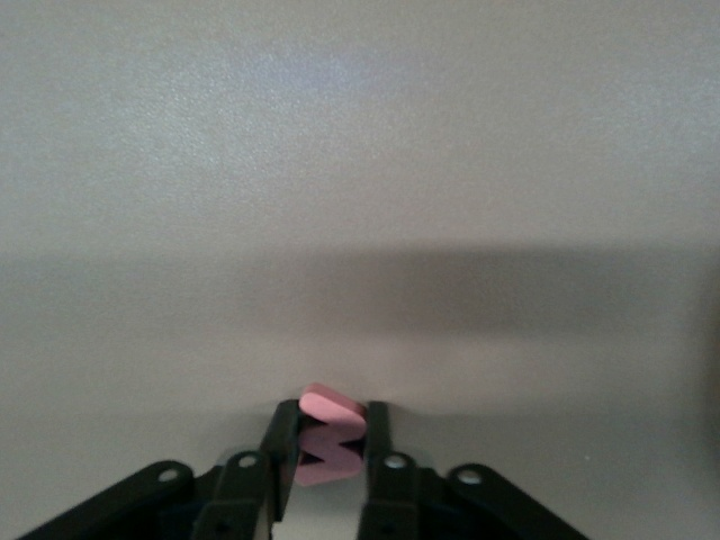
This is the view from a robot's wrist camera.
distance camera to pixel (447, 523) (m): 0.105
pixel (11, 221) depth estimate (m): 0.154
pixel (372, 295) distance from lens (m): 0.151
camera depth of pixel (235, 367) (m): 0.158
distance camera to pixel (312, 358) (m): 0.156
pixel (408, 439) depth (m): 0.158
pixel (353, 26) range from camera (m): 0.138
